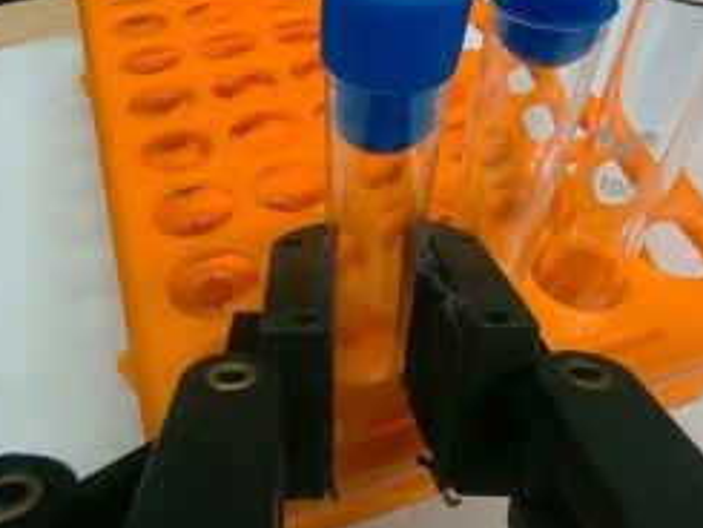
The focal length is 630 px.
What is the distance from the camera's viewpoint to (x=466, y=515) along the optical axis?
14.0 cm

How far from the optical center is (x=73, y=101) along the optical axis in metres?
0.248

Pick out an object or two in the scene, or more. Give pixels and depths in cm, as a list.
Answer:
- blue cap [397,35]: 5.3 cm
- orange rack [193,87]: 16.9 cm

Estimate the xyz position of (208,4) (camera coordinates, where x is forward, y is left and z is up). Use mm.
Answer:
(203, 48, 86)

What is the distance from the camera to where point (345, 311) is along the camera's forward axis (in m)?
0.083

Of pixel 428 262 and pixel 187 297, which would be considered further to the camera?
pixel 187 297

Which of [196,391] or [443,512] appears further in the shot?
[443,512]

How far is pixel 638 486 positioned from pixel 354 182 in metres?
0.040

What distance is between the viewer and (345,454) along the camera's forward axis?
0.093 metres

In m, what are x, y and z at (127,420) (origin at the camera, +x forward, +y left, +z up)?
(0.155, 0.057, -0.040)

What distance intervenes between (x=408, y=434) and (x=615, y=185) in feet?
0.181

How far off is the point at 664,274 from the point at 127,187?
0.116 metres

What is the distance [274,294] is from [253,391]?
17mm

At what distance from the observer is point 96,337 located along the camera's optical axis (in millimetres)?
172

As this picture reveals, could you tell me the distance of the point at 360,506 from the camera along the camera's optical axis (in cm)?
12.8

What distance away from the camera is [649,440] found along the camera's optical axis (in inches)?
2.46

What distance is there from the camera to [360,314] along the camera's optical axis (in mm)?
83

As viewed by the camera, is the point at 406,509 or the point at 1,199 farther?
the point at 1,199
